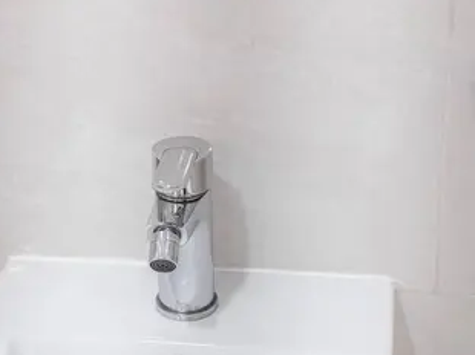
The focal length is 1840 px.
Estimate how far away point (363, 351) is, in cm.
147.2
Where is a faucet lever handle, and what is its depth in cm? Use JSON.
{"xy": [183, 169], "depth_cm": 144.4}
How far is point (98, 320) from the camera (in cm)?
152.6
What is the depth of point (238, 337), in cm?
149.9
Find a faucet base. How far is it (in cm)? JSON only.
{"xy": [190, 314], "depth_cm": 152.0}
